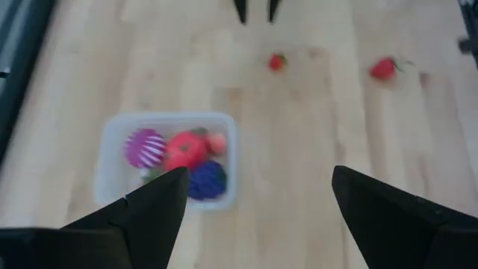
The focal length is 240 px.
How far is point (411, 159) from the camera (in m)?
0.34
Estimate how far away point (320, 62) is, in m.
0.39
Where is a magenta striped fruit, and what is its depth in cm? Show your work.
Location: (145, 145)
Edge pixels: (125, 148), (164, 148)
Size in the image = 164 - 125 = 39 px
Physical size ≈ 5.1 cm
Distance = focal length * physical size / size in the image = 240 * 5.1 / 39 = 31.4 cm
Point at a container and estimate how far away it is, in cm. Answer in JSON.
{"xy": [115, 174], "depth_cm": 31.3}
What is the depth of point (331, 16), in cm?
42.0
